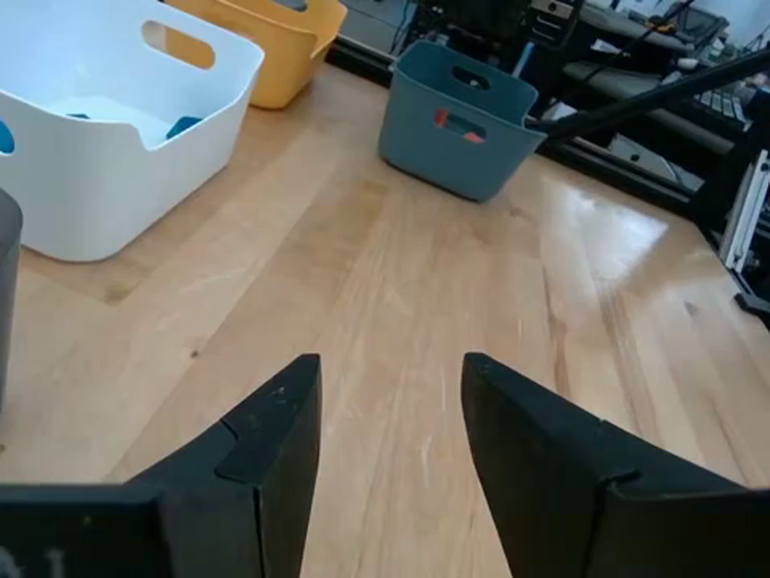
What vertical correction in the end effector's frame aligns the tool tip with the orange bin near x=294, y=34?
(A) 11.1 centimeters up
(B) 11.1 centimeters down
A
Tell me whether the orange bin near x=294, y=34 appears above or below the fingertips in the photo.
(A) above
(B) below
A
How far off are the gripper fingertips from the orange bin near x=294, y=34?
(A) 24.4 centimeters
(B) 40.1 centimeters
B
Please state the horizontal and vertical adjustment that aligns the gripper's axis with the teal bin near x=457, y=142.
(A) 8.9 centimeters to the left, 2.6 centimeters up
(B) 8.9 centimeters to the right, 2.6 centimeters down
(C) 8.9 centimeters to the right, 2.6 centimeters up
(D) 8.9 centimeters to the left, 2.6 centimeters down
C
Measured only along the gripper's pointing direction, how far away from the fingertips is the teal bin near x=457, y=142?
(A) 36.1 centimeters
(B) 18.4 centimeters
A
